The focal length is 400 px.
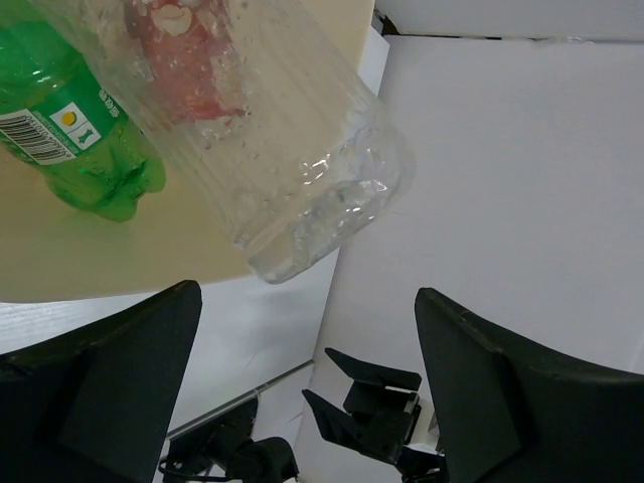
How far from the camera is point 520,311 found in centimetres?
70.6

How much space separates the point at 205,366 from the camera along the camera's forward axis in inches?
24.07

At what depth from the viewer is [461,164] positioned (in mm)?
754

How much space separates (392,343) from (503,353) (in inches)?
30.71

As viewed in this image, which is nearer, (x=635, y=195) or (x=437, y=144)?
(x=635, y=195)

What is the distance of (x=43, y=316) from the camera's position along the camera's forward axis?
0.38m

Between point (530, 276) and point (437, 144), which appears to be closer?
point (530, 276)

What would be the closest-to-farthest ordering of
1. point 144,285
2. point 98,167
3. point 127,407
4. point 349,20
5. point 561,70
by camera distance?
point 127,407, point 144,285, point 98,167, point 349,20, point 561,70

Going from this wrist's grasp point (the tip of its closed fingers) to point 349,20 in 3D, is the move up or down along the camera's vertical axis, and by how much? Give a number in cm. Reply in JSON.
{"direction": "up", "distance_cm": 15.0}

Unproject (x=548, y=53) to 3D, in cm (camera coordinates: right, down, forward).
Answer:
(39.3, -33.2, 67.7)

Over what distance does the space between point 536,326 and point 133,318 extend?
0.74 metres

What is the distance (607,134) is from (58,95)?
75.6 centimetres

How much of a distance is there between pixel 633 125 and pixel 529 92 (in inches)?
6.56

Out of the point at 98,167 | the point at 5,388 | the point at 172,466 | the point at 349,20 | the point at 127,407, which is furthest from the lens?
the point at 172,466

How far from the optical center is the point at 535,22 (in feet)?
2.09

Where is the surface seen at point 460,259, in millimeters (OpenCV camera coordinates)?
(266, 27, 758)

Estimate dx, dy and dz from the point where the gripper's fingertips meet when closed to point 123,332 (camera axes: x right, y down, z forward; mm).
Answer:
(-41, 4, -57)

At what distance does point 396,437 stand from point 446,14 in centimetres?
67.8

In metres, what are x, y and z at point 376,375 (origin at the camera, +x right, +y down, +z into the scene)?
(0.068, 0.162, 0.491)

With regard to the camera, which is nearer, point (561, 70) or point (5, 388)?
point (5, 388)

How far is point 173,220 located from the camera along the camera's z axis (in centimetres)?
22.6

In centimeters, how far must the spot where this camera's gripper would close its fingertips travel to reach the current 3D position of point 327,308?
76.9

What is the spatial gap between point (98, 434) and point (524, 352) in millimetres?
90

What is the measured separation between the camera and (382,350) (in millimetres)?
841

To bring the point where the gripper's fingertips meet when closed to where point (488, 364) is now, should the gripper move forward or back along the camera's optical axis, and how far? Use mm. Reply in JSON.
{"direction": "back", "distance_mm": 68}

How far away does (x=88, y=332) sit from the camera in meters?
0.09

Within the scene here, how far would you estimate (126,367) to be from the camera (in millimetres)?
94
